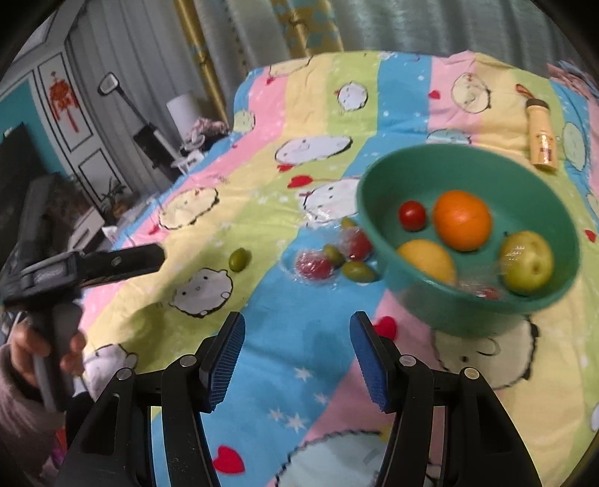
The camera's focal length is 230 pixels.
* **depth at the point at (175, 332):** 8 inches
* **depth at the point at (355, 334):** 4 inches
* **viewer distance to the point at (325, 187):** 13 inches
